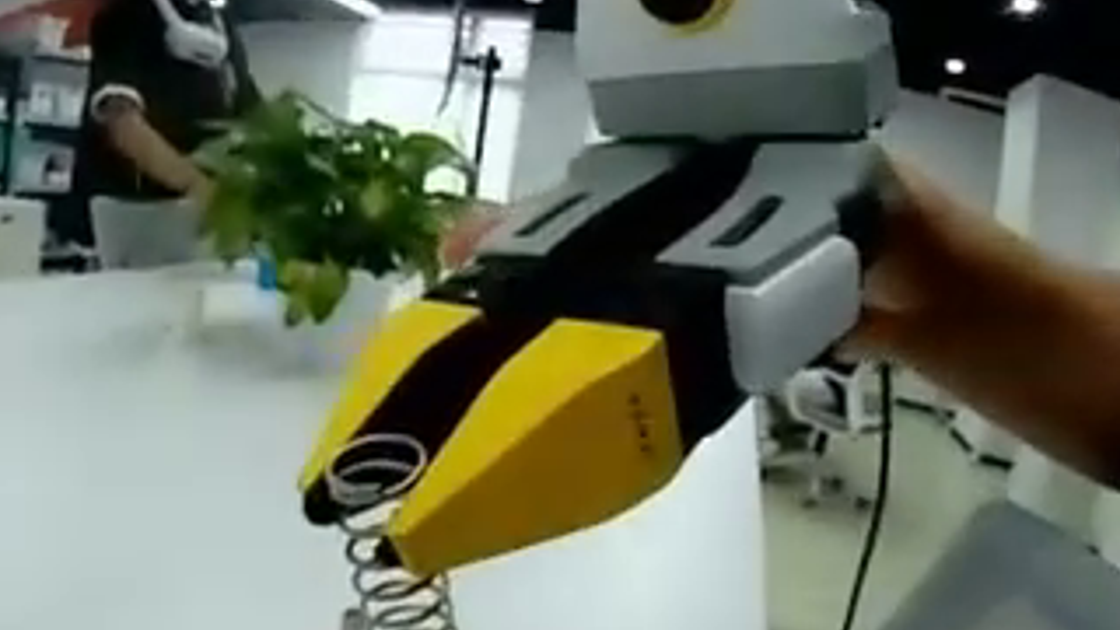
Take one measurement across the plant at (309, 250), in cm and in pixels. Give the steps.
Actual span ≈ 23.7 cm
Endpoints: (288, 321), (347, 123)
Span in pixels = √((347 - 288)² + (321 - 123)²) = 207 px
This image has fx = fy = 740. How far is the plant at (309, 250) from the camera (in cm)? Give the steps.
Distance = focal length · actual span / span in pixels = 740 · 23.7 / 207 = 84.7 cm
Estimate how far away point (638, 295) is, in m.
0.122
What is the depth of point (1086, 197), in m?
3.297
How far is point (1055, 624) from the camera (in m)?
0.200
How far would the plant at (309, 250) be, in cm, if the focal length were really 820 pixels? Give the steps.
Distance = focal length · actual span / span in pixels = 820 · 23.7 / 207 = 93.9 cm
